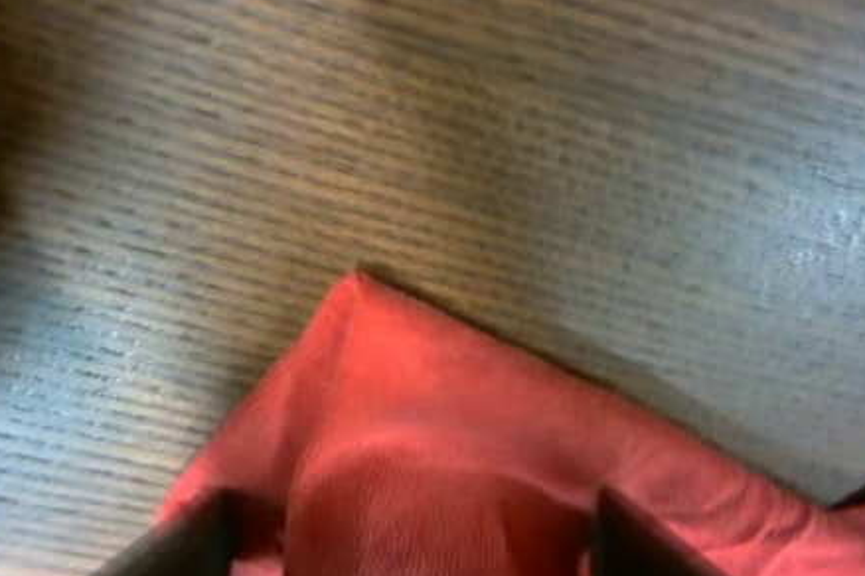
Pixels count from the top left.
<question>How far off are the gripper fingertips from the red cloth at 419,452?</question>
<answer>I estimate 13 millimeters.</answer>
